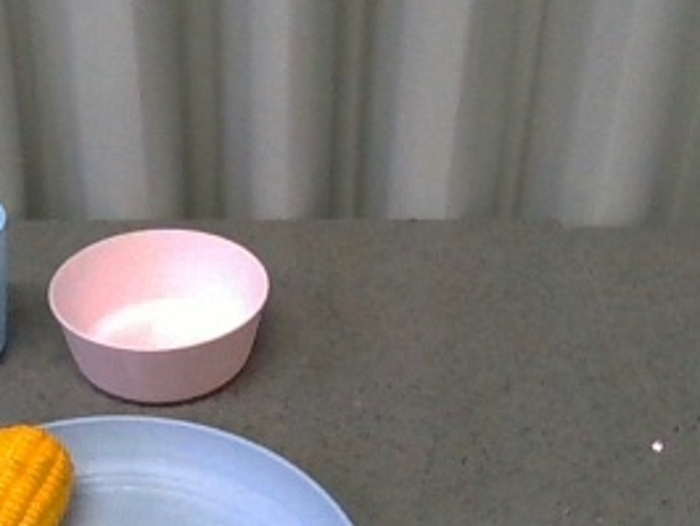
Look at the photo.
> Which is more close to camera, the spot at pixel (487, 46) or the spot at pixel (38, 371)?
the spot at pixel (38, 371)
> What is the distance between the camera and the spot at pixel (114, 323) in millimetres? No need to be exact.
599mm
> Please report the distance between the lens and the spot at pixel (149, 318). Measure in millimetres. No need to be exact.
609mm
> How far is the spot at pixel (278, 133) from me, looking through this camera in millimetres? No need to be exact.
715mm
